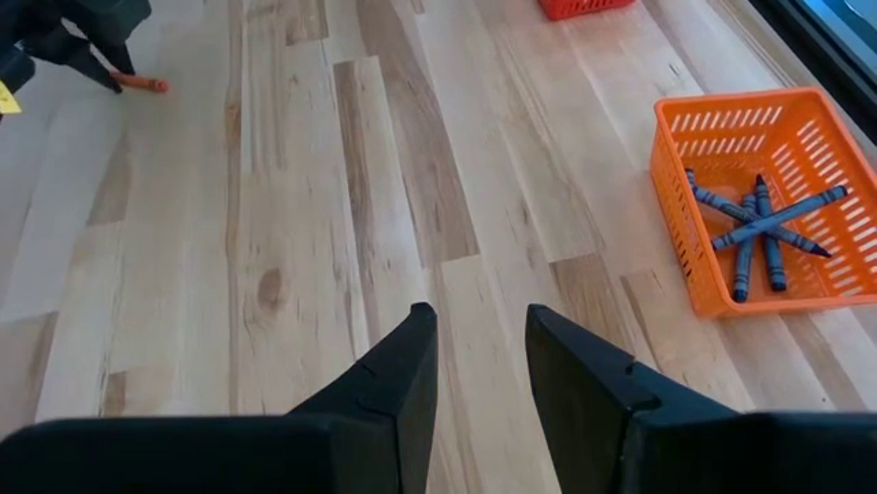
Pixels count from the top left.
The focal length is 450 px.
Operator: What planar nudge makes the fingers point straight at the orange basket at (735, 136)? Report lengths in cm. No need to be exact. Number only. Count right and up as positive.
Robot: +20, +2
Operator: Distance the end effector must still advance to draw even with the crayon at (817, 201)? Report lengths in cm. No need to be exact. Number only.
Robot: 18
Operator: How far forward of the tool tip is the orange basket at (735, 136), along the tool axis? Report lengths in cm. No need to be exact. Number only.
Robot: 23
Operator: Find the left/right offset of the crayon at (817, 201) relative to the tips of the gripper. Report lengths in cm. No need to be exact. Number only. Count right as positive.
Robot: +22
